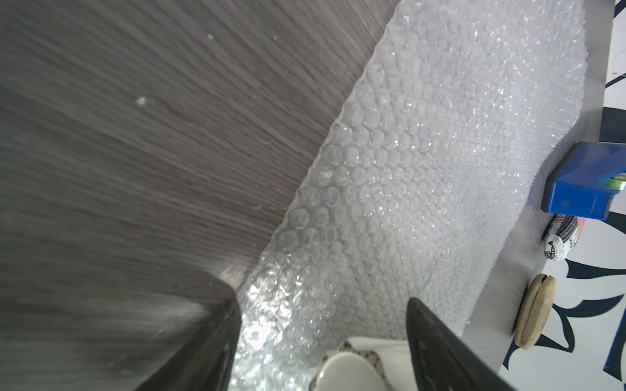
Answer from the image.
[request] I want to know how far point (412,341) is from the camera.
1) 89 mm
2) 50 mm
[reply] 1
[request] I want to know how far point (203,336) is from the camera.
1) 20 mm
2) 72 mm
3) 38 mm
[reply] 2
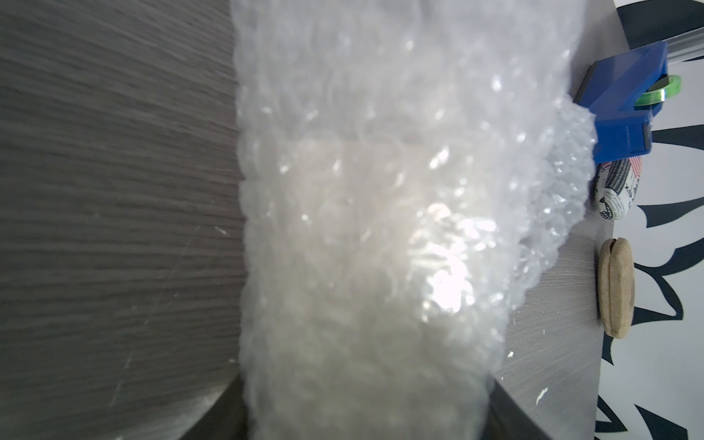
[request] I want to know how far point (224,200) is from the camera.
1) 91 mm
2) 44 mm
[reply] 1
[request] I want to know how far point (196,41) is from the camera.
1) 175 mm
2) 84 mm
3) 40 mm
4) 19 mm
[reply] 2
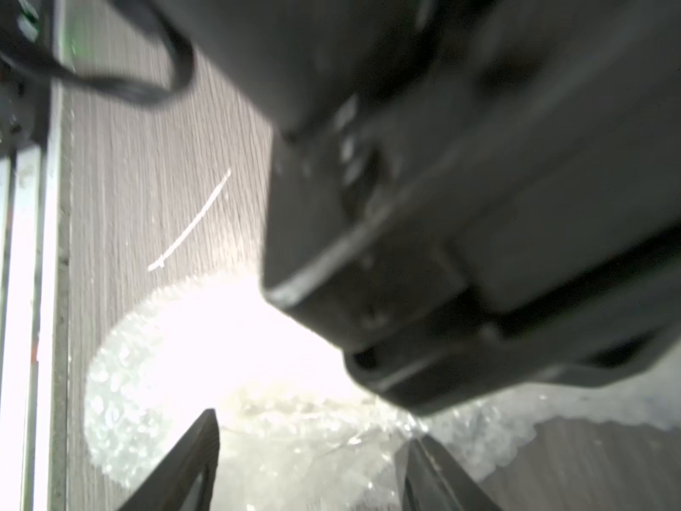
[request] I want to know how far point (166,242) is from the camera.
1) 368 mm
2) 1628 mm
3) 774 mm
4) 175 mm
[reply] 4
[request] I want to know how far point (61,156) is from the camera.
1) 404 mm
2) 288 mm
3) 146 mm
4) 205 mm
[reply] 4
